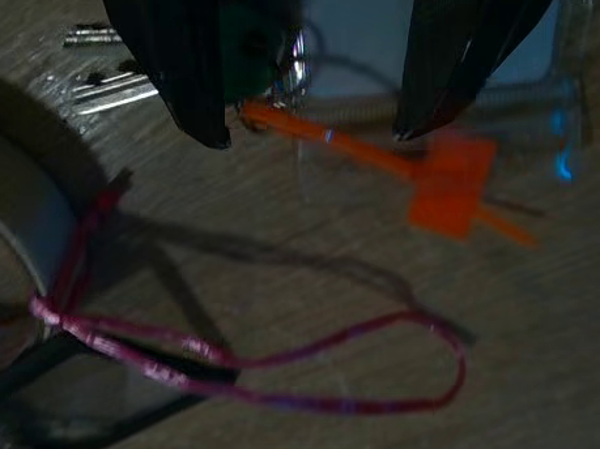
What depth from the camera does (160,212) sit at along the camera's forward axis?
139 mm

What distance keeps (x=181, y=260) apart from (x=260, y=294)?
2.6cm

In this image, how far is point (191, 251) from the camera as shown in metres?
0.15

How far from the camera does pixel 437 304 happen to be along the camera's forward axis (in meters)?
0.16

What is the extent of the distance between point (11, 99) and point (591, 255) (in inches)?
6.34

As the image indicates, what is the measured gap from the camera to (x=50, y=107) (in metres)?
0.12

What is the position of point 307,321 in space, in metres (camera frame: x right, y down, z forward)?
(0.002, 0.030, 0.164)

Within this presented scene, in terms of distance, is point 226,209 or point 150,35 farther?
point 226,209

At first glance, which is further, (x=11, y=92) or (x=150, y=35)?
(x=11, y=92)

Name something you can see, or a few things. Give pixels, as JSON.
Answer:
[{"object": "magenta cord", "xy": [239, 362]}, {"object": "keys", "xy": [275, 55]}, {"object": "clear plastic sleeve", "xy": [362, 9]}, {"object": "orange tag", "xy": [442, 185]}]

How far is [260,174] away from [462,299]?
74 millimetres

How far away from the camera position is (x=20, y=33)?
11.0 centimetres

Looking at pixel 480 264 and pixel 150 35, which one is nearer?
pixel 150 35

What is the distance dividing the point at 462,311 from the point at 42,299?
119 mm

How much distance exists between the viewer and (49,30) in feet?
0.36

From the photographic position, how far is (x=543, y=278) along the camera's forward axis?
159 mm

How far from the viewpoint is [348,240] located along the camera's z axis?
14.6cm

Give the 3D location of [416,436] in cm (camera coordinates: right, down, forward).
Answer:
(4.4, 8.1, 20.7)
